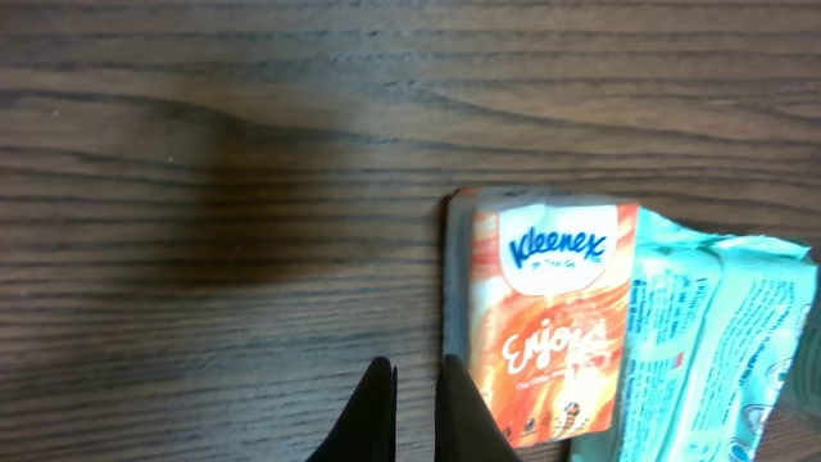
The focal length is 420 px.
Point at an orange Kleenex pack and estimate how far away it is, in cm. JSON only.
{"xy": [540, 244], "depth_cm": 11.1}
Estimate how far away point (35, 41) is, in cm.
9.4
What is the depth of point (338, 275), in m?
0.124
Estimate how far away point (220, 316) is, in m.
0.117
